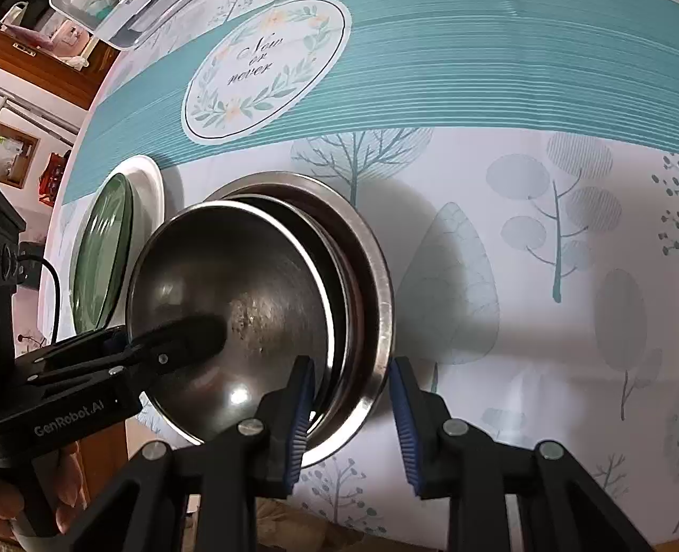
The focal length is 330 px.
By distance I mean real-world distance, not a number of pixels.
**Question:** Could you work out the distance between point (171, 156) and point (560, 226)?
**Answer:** about 13.3 inches

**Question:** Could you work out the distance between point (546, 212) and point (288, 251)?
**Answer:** about 5.3 inches

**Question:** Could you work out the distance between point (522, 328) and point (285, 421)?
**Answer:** about 4.9 inches

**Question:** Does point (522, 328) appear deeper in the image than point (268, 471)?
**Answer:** yep

